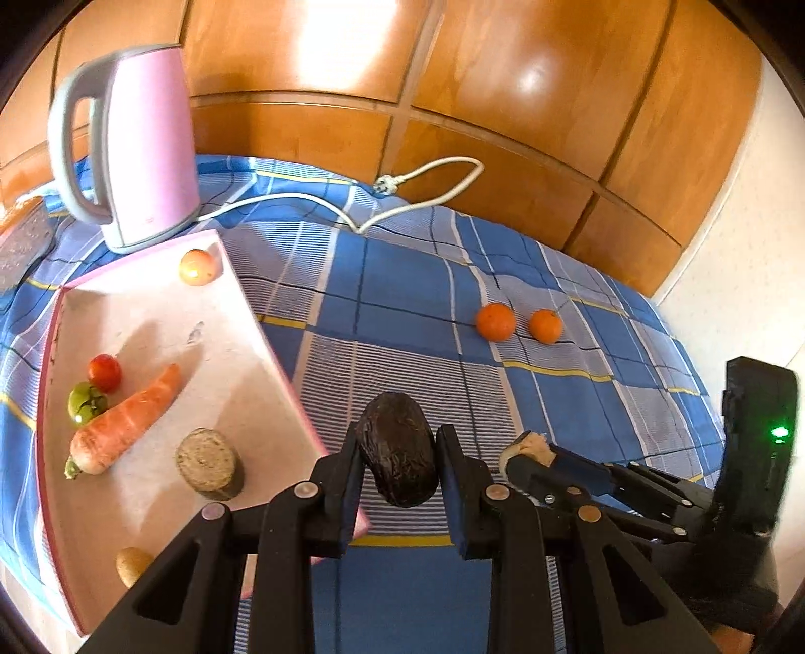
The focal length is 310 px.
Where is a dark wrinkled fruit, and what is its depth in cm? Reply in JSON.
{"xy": [395, 436], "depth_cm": 10.0}
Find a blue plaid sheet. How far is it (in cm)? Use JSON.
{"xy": [358, 316], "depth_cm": 26.8}
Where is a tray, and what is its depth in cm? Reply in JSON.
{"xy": [211, 355], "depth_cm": 19.4}
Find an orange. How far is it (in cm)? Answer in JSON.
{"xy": [496, 321], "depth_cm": 27.7}
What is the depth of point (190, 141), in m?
0.231
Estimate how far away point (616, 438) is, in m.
0.249
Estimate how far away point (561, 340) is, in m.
0.330
